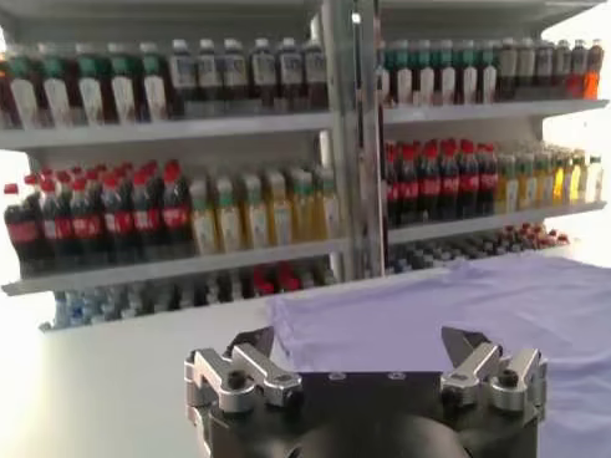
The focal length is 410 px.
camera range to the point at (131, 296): 1243 mm.
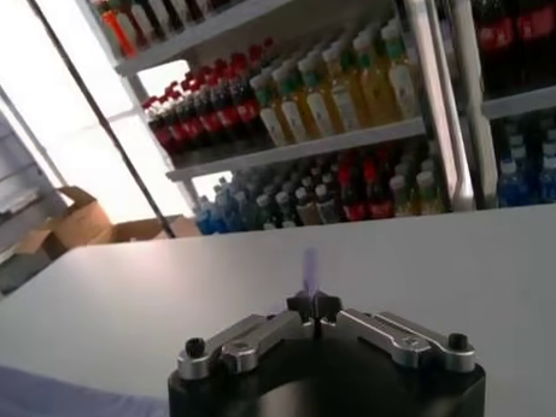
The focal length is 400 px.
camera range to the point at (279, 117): 1061 mm.
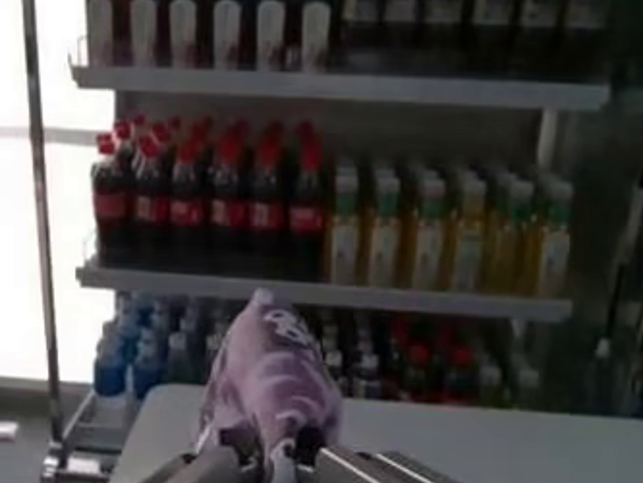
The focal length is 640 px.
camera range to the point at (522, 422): 647 mm.
